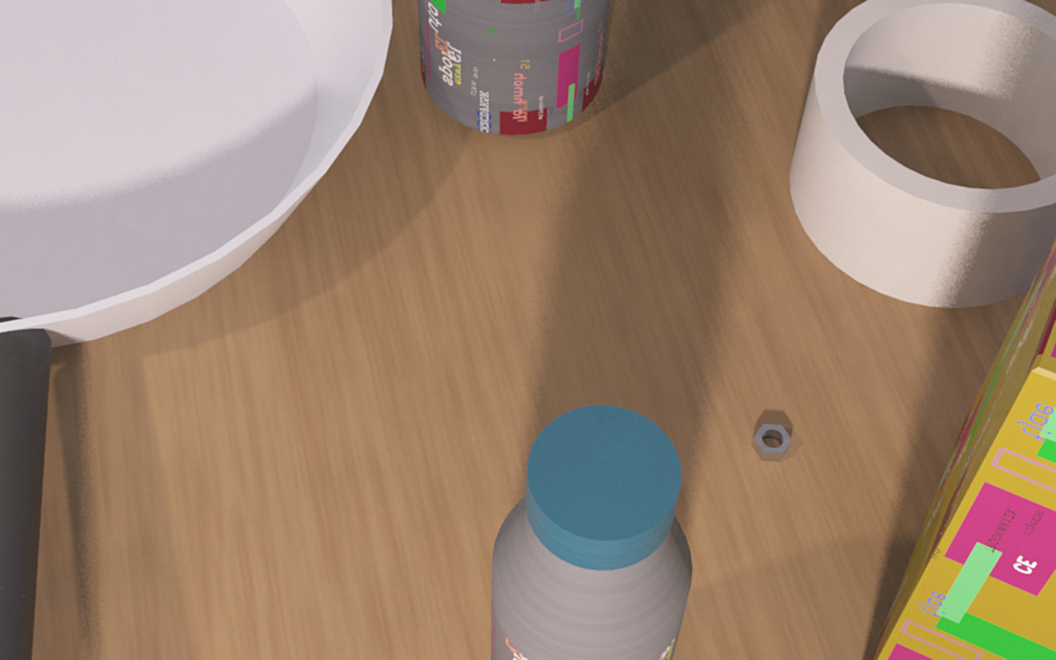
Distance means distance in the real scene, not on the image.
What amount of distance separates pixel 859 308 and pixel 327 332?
0.165 metres

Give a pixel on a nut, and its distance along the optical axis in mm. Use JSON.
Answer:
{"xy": [773, 434], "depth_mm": 464}

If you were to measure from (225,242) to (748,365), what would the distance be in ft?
0.550

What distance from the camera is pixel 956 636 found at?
36.6cm

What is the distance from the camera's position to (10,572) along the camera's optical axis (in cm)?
37.4

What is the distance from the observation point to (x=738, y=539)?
1.466ft

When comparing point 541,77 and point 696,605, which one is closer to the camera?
point 696,605

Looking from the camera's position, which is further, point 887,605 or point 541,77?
point 541,77

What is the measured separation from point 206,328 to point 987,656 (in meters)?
0.248

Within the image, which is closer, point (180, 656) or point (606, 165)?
point (180, 656)

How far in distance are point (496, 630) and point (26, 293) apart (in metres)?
0.212

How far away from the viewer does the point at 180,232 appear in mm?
498

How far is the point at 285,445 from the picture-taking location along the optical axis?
18.14 inches

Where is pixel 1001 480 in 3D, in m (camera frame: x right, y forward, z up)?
(0.093, 0.311, -0.030)

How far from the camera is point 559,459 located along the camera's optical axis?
1.007 feet

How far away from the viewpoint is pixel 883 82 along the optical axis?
0.527 m

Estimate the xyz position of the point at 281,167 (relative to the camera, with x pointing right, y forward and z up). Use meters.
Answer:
(-0.080, 0.514, 0.053)

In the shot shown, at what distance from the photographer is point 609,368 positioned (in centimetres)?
47.8
